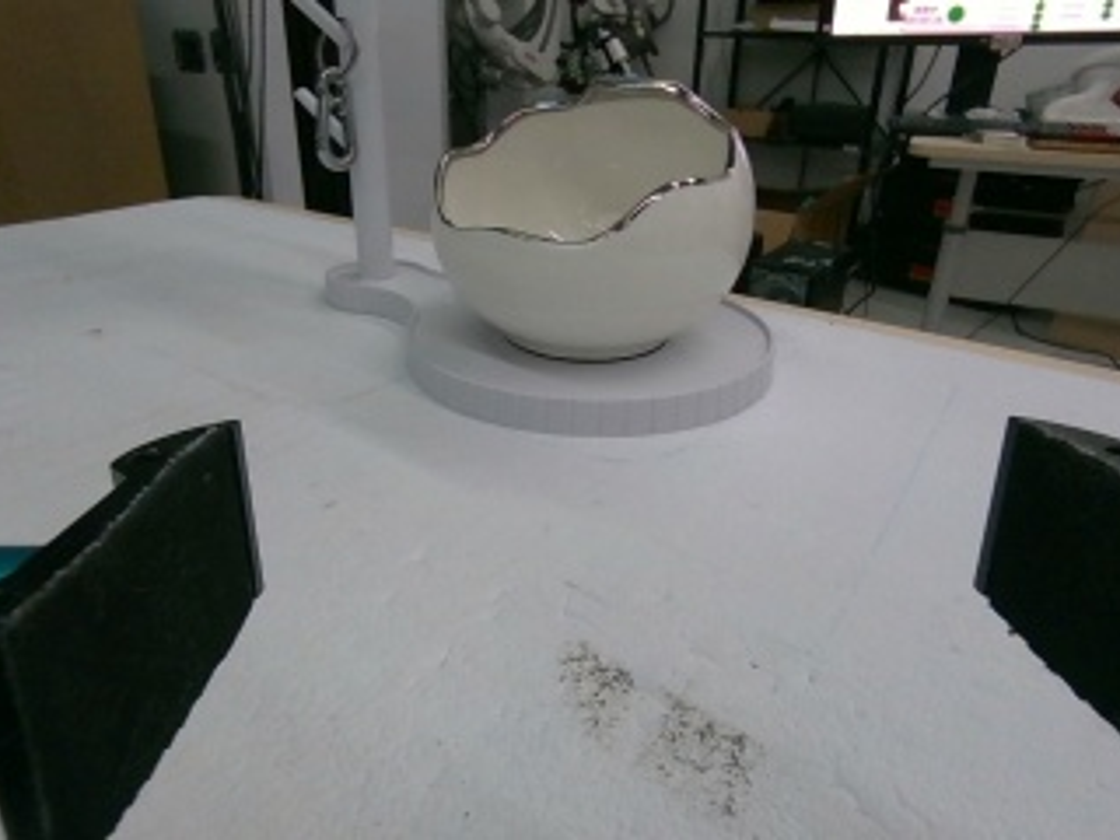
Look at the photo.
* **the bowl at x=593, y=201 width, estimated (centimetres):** 12.5
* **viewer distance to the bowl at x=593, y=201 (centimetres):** 36.6
